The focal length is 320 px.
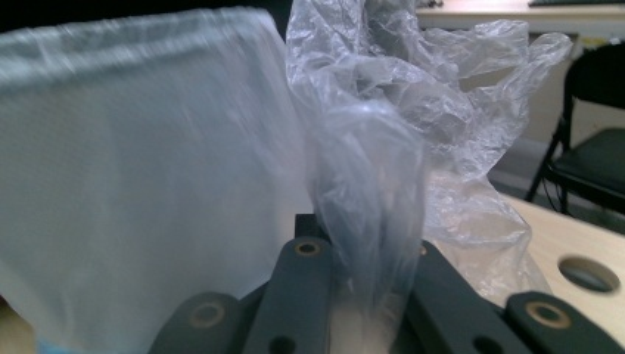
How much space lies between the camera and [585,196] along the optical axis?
82.2 centimetres

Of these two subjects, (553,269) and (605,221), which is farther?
(605,221)

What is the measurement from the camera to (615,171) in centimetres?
81.7

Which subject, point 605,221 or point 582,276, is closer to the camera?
point 582,276

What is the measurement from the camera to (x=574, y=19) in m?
1.192

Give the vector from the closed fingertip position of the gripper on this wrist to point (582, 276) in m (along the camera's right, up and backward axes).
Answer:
(0.278, -0.099, -0.224)

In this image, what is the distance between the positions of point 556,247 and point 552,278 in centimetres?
5.2

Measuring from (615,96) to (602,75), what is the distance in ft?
0.201

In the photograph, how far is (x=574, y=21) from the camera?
1.194 m

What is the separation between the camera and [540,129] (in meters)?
1.432

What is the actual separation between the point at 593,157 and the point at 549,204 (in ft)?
0.564

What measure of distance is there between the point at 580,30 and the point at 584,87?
0.609m

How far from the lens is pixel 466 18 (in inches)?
54.78

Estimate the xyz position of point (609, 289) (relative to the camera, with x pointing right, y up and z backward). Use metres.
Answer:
(0.298, -0.113, -0.319)

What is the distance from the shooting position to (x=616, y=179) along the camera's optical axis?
0.790 meters

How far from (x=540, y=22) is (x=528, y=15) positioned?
0.055 meters

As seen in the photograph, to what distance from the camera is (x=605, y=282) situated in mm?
328

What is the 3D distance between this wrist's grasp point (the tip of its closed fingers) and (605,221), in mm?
1211

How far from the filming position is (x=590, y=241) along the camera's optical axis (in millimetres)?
370

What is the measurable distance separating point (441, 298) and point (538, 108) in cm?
168.5

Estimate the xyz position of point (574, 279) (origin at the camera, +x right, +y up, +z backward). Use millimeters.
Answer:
(275, -108, -334)

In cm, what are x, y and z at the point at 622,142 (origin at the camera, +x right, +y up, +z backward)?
(90.7, 10.0, -93.1)
